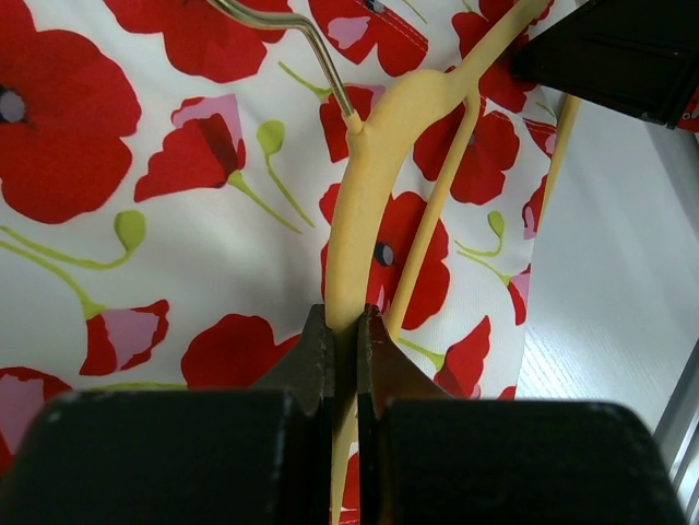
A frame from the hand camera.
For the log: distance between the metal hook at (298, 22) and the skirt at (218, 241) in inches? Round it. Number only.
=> 3
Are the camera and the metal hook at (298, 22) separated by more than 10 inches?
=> No
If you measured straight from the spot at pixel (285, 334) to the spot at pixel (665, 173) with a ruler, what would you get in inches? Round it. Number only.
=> 12
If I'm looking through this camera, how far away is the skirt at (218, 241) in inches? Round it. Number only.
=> 6
